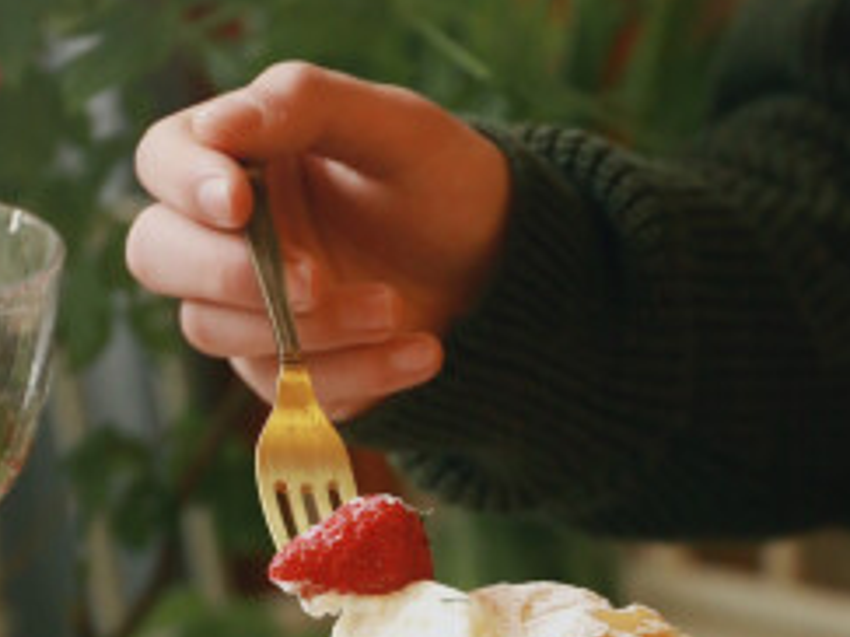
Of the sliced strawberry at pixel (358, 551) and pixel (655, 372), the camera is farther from pixel (655, 372).
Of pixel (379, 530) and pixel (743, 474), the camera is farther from pixel (743, 474).
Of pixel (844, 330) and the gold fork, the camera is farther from pixel (844, 330).
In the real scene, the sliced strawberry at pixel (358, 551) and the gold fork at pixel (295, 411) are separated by 9 cm, point to point.
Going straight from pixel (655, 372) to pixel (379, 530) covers 25 cm.
